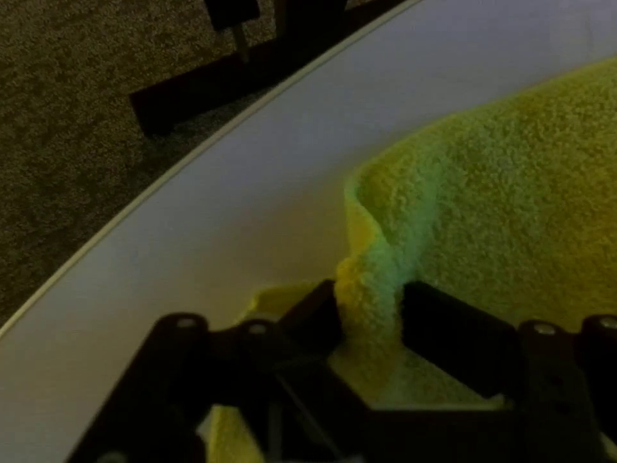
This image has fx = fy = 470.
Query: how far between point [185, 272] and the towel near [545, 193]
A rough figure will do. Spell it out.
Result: Five inches
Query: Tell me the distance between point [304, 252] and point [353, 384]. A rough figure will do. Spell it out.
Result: Three inches
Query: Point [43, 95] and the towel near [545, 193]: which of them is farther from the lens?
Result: Point [43, 95]
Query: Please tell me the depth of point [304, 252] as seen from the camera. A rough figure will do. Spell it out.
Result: Six inches
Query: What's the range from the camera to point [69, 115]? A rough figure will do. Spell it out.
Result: Thirty-five inches
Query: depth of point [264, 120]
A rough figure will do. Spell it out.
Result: Six inches
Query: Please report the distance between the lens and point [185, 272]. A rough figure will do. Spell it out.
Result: Six inches
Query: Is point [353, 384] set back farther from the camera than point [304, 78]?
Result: No
